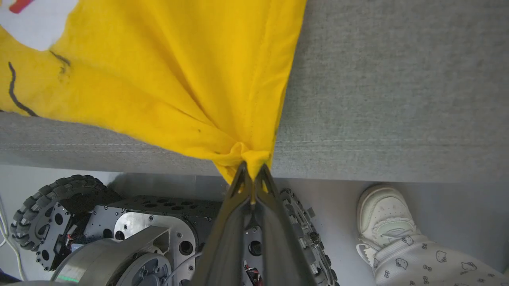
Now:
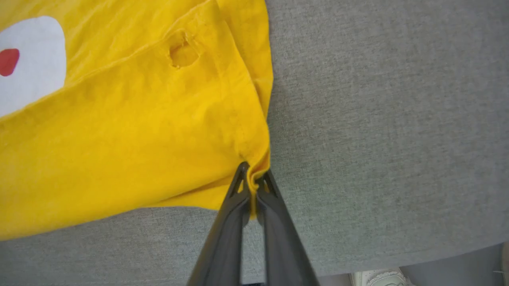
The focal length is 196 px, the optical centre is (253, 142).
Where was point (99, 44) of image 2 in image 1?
out of view
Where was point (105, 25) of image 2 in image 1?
out of view
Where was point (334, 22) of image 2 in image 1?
out of view
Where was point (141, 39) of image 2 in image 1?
out of view
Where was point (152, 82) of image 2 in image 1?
out of view
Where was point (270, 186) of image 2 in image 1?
on the gripper
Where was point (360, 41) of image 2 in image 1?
out of view
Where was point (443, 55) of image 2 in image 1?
out of view
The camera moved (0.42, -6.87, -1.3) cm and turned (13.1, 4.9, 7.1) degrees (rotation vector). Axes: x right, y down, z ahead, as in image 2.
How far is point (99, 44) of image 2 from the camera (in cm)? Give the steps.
Match in image 1: out of view, so can't triangulate
Estimated depth ~ 12.8 cm
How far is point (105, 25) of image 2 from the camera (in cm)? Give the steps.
Match in image 1: out of view, so can't triangulate
Estimated depth ~ 12.8 cm
